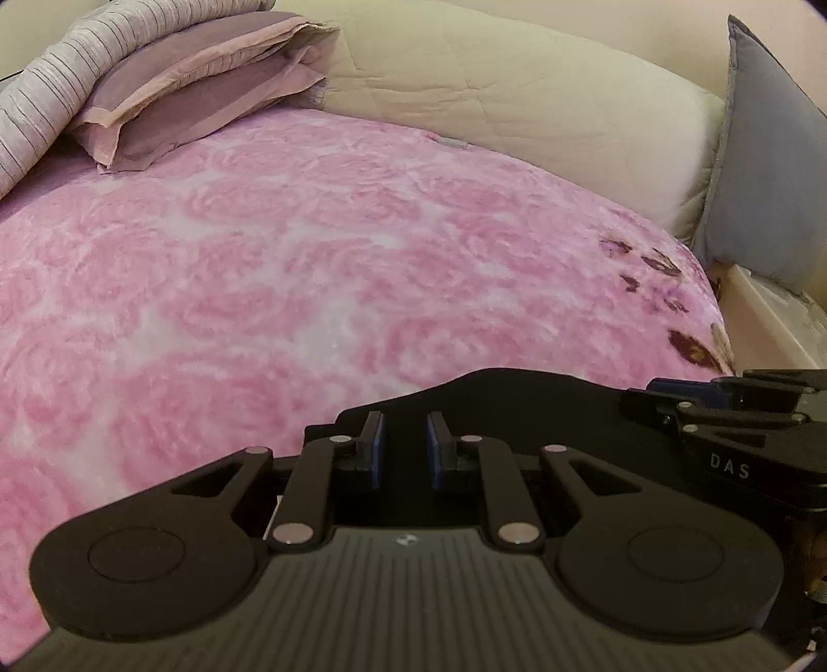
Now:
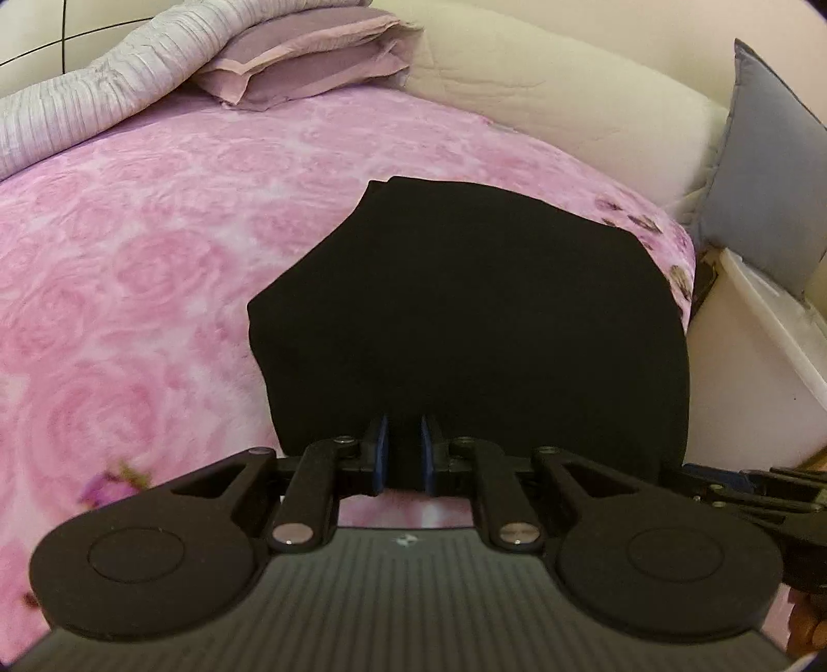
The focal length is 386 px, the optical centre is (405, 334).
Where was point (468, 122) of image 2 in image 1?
[411, 143]
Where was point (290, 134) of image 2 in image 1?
[172, 207]
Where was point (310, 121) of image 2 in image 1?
[203, 175]
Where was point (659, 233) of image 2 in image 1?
[680, 274]
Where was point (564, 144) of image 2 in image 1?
[534, 158]
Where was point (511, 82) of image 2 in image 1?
[459, 85]
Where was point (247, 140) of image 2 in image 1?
[114, 229]
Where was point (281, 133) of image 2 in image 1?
[161, 206]
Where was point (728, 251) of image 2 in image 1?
[737, 267]
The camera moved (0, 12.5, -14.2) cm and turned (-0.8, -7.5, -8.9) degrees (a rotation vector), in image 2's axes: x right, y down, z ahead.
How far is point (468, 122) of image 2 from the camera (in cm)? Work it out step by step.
In image 1: (411, 143)
Lens distortion: too large to triangulate
Depth ~ 64.4 cm
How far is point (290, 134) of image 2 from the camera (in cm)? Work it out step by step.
In image 1: (172, 207)
Lens distortion: too large to triangulate
Depth ~ 48.2 cm
